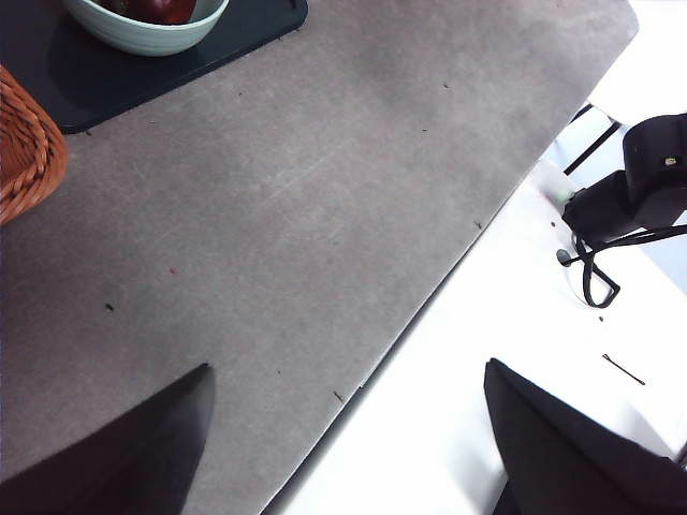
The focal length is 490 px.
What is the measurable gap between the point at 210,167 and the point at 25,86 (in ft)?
0.408

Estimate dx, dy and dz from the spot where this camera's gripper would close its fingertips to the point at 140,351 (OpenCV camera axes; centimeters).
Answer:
(-12.8, 2.6, 17.1)

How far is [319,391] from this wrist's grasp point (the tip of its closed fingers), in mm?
221

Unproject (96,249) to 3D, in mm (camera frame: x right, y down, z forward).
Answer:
(-158, -5, 304)

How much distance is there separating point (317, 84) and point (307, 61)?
0.079 ft

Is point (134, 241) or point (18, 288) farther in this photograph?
point (134, 241)

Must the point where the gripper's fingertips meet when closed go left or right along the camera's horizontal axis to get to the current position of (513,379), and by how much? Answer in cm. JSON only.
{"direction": "right", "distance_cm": 3.5}

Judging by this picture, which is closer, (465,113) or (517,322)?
(517,322)

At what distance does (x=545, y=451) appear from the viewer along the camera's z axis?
3.54 inches

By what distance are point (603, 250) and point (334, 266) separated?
0.954 ft

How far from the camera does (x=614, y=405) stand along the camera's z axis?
45.2cm

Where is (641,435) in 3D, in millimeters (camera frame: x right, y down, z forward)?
(268, 164, 454)

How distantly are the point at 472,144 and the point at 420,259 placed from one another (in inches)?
6.30

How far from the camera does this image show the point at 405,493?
1.100ft

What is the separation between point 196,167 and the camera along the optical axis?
35.5cm

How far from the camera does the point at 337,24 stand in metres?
0.476

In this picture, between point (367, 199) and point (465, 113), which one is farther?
point (465, 113)

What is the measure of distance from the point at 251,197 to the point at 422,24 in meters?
0.312

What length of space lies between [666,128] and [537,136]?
166 millimetres

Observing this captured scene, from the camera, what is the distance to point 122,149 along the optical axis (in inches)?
13.17

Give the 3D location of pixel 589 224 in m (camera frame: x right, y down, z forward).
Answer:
(0.236, -0.033, 0.485)

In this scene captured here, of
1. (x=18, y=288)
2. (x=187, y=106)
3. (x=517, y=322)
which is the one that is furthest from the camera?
(x=517, y=322)

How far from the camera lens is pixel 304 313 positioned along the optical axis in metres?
0.351

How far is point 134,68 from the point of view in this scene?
0.357 meters

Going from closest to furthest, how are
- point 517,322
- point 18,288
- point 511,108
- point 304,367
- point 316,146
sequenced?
point 18,288 → point 304,367 → point 316,146 → point 517,322 → point 511,108

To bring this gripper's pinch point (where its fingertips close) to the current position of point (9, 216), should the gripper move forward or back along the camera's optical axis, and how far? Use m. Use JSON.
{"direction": "forward", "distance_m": 0.111}

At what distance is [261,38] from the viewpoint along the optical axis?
420mm
